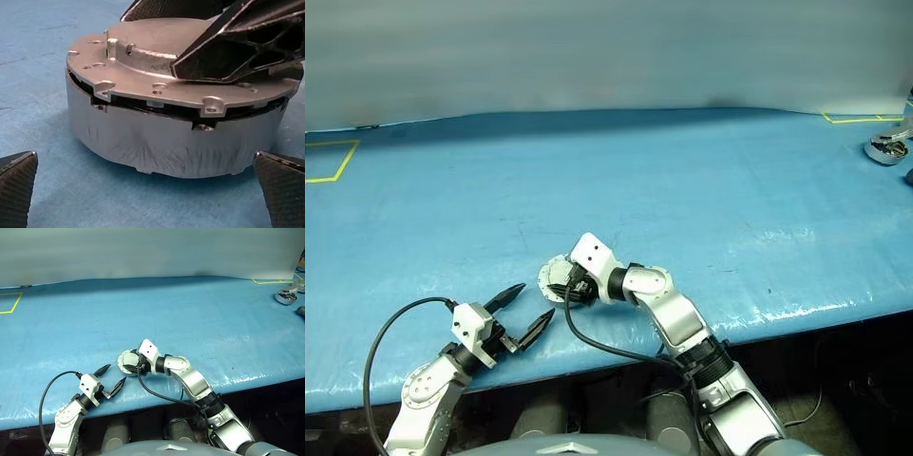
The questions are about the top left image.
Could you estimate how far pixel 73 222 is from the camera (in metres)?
0.107

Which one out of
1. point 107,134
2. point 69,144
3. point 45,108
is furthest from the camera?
point 45,108

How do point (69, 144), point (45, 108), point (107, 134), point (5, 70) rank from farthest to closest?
1. point (5, 70)
2. point (45, 108)
3. point (69, 144)
4. point (107, 134)

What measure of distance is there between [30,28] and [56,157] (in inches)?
6.77

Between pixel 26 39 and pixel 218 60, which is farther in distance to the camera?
pixel 26 39

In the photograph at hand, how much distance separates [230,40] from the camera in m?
0.099

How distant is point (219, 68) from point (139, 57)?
29mm

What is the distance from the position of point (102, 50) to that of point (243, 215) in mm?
85

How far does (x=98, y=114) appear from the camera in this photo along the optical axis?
4.52 inches

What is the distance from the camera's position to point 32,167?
3.83 inches

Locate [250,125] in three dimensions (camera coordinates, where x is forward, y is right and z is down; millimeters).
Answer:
(111, 32, 4)

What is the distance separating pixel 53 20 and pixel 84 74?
198mm

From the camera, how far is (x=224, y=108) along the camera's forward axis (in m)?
0.100

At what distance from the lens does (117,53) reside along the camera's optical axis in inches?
4.92

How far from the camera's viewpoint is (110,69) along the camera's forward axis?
120 millimetres

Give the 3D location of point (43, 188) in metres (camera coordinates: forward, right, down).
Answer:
(0.118, -0.041, 0.028)

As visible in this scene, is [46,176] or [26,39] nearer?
[46,176]

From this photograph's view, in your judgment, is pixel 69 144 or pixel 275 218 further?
pixel 69 144

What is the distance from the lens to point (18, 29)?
0.865 feet

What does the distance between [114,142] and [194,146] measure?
0.029 metres

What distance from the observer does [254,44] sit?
99 mm

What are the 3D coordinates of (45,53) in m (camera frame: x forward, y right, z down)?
(0.228, -0.075, -0.043)

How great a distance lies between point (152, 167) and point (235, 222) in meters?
0.034
